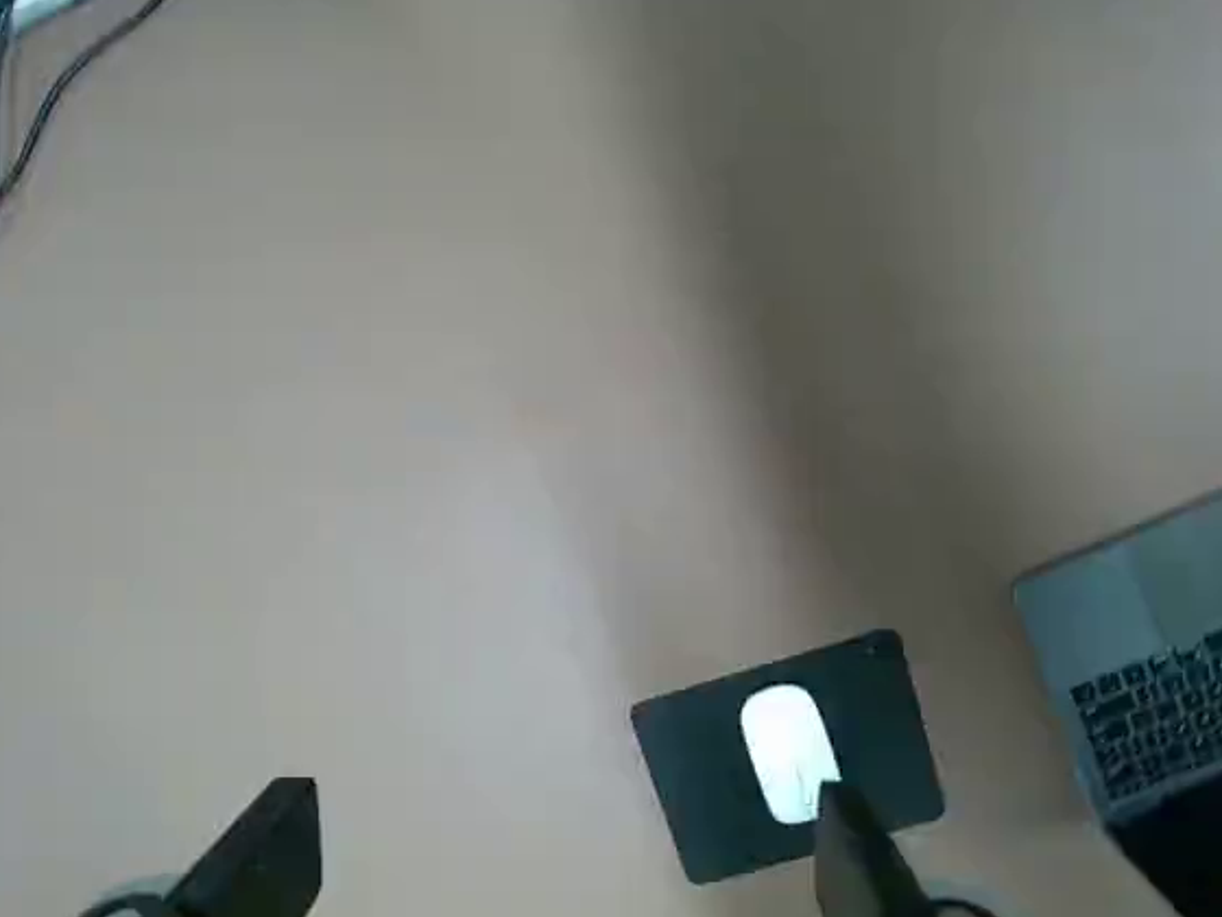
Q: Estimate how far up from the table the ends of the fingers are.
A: Roughly 17.8 inches
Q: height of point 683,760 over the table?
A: Roughly 0.0 inches
